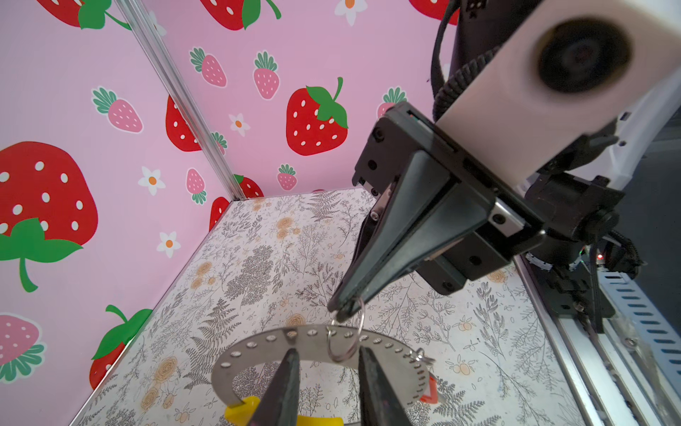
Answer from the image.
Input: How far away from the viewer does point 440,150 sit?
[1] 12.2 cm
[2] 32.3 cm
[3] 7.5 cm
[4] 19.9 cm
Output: [1] 12.2 cm
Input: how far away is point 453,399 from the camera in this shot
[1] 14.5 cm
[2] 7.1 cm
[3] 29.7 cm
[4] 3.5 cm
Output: [3] 29.7 cm
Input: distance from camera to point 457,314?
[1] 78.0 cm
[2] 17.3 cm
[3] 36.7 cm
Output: [3] 36.7 cm
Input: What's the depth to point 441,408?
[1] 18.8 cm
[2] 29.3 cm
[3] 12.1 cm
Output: [2] 29.3 cm
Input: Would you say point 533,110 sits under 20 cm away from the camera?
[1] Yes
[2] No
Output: [1] Yes
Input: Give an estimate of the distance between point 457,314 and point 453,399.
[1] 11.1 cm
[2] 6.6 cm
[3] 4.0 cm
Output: [1] 11.1 cm
